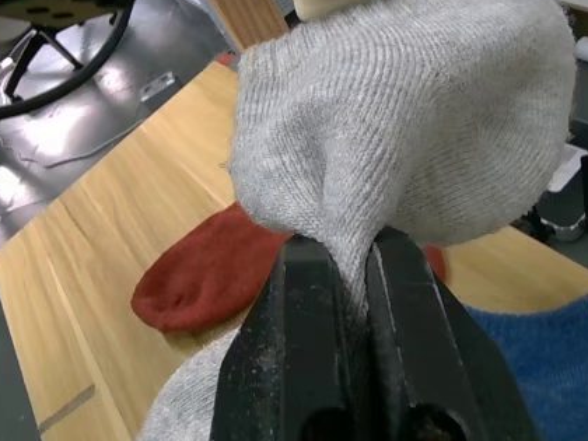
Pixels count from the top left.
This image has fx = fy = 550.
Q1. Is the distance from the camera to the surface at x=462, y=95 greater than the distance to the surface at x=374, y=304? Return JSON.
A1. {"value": true}

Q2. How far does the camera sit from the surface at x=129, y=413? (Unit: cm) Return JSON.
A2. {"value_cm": 35.2}

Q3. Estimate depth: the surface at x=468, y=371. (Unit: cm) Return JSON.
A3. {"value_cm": 6.4}

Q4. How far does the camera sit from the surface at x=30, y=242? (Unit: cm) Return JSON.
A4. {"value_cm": 51.1}

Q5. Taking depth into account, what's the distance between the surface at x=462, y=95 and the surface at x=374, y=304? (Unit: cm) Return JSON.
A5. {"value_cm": 4.5}

